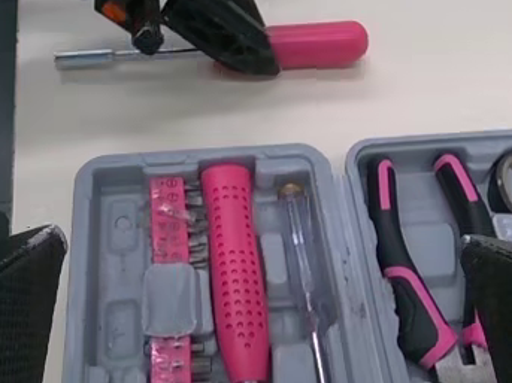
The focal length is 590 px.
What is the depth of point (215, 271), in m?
0.254
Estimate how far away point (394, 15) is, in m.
0.349
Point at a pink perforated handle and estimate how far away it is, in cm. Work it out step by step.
Location: (239, 297)
Edge pixels: (211, 276), (260, 271)
Apparent span = √((260 − 211)² + (276 − 271)²) = 49 px
Physical span ≈ 2.1 cm
Distance = focal length × physical span / apparent span = 590 × 2.1 / 49 = 25.3 cm
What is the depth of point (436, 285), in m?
0.255
